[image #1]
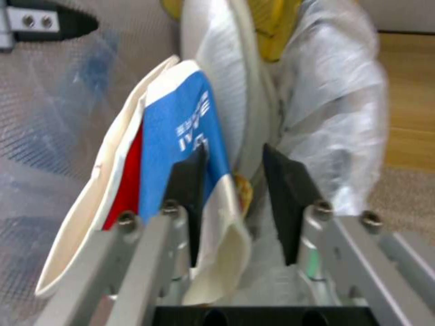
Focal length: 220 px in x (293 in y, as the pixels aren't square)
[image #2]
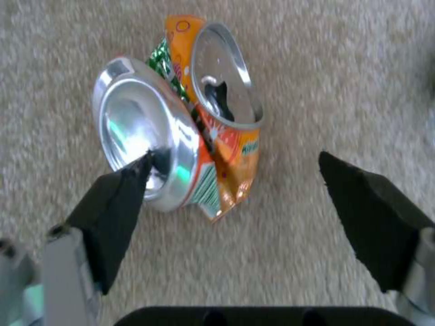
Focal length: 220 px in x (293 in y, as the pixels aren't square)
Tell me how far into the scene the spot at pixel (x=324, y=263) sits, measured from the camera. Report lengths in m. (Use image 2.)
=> 0.143
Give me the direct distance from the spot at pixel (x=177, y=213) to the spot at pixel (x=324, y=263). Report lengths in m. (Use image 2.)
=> 0.099
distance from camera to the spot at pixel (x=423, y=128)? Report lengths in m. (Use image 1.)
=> 0.508
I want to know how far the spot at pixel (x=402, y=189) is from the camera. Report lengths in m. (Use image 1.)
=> 0.522
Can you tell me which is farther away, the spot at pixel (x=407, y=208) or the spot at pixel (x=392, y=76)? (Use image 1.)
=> spot at pixel (x=392, y=76)
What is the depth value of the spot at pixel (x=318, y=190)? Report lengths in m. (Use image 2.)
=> 0.151
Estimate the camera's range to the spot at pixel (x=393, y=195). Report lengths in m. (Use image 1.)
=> 0.514
